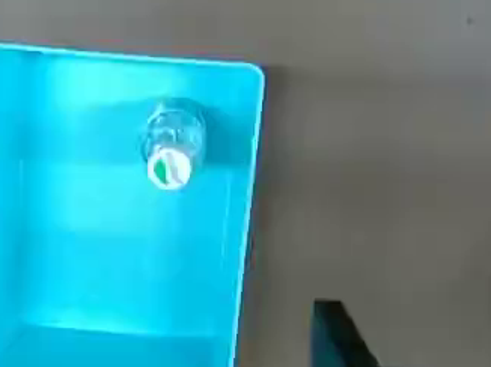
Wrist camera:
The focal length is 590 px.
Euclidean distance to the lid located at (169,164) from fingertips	27.1 centimeters
